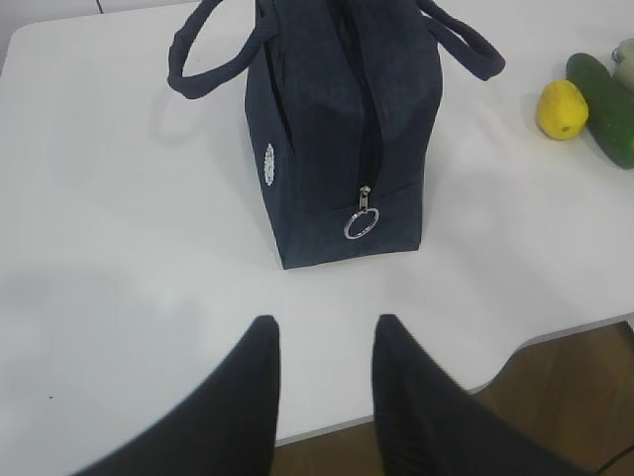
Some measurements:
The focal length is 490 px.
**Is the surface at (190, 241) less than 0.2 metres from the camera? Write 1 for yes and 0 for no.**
0

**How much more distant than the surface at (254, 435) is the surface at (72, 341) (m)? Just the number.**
0.297

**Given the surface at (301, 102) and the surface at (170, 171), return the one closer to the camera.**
surface at (301, 102)

